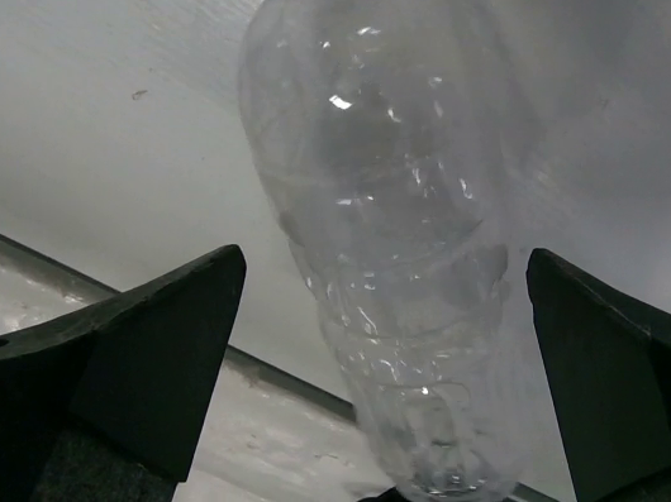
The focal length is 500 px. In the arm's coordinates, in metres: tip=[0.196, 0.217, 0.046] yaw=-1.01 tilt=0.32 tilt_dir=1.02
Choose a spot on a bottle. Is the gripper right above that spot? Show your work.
Bottle: at (375, 75)
Spot straight below the gripper: (395, 215)
Offset right in the picture ≈ -0.006 m
Offset up in the picture ≈ 0.047 m
Picture right, in the arm's axes = (cos(yaw), sin(yaw)) = (cos(-1.01), sin(-1.01)) = (0.532, -0.847)
Picture up, in the arm's axes = (-sin(yaw), cos(yaw)) = (0.847, 0.532)
Move = offset right × picture right + offset up × picture up = -0.006 × (0.532, -0.847) + 0.047 × (0.847, 0.532) = (0.037, 0.030) m
Goal = tip + move = (0.196, 0.217) + (0.037, 0.030) = (0.233, 0.247) m
Distance to move = √(0.037² + 0.030²) = 0.048 m
Lined up (within 0.02 m)? 0.048 ≥ 0.02, so no
